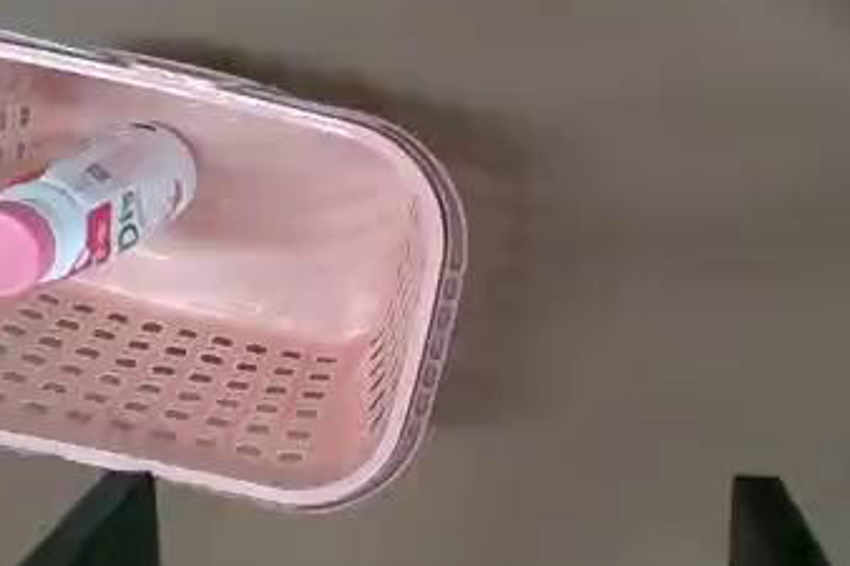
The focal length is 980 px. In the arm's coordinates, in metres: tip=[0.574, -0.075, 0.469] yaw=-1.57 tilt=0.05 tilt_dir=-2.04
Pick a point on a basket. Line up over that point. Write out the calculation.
Basket: at (147, 388)
Going straight down, the gripper lands at: (466, 140)
Offset right in the picture ≈ -0.177 m
Offset up in the picture ≈ -0.126 m
Picture right, in the arm's axes = (cos(yaw), sin(yaw)) = (cos(-1.57), sin(-1.57)) = (0.001, -1.000)
Picture up, in the arm's axes = (-sin(yaw), cos(yaw)) = (1.000, 0.001)
Move = offset right × picture right + offset up × picture up = -0.177 × (0.001, -1.000) + (-0.126) × (1.000, 0.001) = (-0.126, 0.177) m
Goal = tip + move = (0.574, -0.075) + (-0.126, 0.177) = (0.448, 0.102) m
Distance to move = √((-0.126)² + 0.177²) = 0.217 m
Lined up to begin with (within 0.02 m)? 0.217 ≥ 0.02, so no
